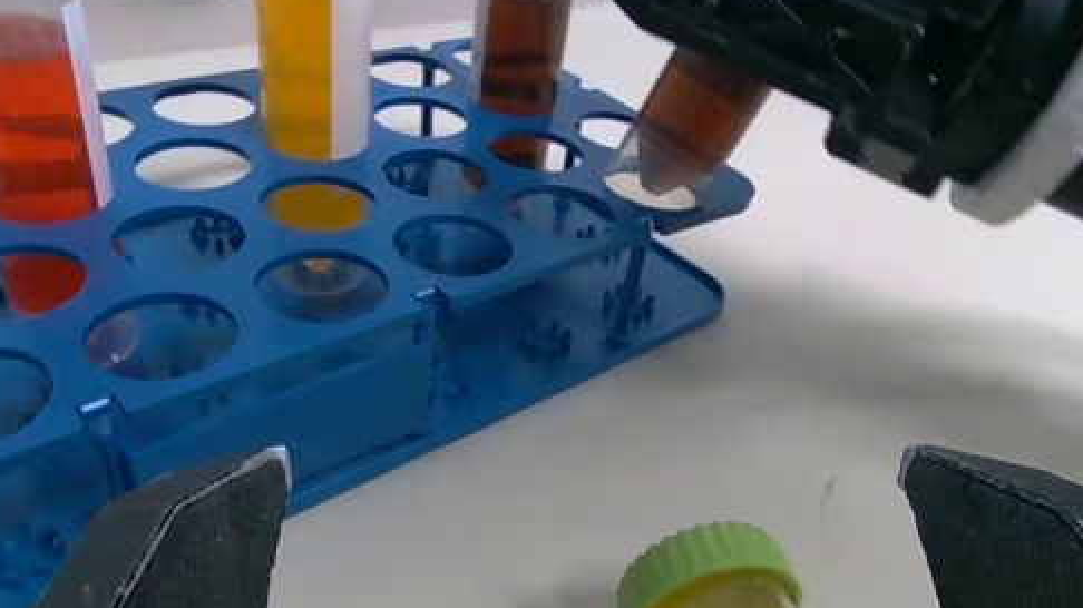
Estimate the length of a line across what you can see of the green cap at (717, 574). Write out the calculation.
Physical size ~ 3.1 cm
Endpoints: (618, 599), (785, 557)
Size in the image = sqrt((785 - 618)**2 + (599 - 557)**2) = 172 px
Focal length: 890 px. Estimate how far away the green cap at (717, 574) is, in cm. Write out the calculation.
Depth = focal length * physical size / size in the image = 890 * 3.1 / 172 = 16.0 cm
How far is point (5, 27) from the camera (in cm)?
17.0
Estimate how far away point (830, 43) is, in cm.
16.0
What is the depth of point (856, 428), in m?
0.239
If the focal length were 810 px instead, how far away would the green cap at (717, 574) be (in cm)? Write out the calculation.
Depth = focal length * physical size / size in the image = 810 * 3.1 / 172 = 14.6 cm
